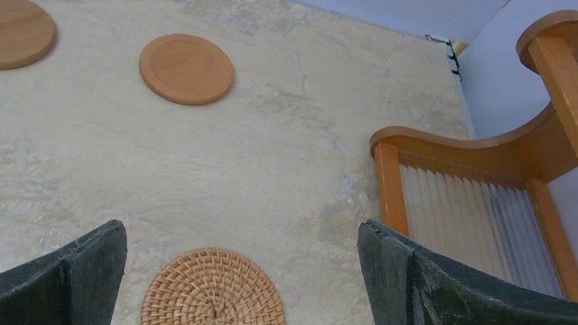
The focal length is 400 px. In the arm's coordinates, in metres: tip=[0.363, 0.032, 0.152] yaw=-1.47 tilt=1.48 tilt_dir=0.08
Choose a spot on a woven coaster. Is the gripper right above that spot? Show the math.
Woven coaster: pixel (213, 310)
Where the gripper would land: (198, 322)
Offset right in the picture ≈ 0.010 m
Offset up in the picture ≈ 0.008 m
Picture right, in the arm's axes = (cos(yaw), sin(yaw)) = (cos(-1.47), sin(-1.47)) = (0.101, -0.995)
Picture up, in the arm's axes = (-sin(yaw), cos(yaw)) = (0.995, 0.101)
Move = offset right · picture right + offset up · picture up = 0.010 · (0.101, -0.995) + 0.008 · (0.995, 0.101) = (0.009, -0.009) m
Target = tip + move = (0.363, 0.032) + (0.009, -0.009) = (0.372, 0.023) m
Distance to move = √(0.009² + (-0.009)²) = 0.013 m
Lined up (within 0.02 m)? 0.013 < 0.02, so yes
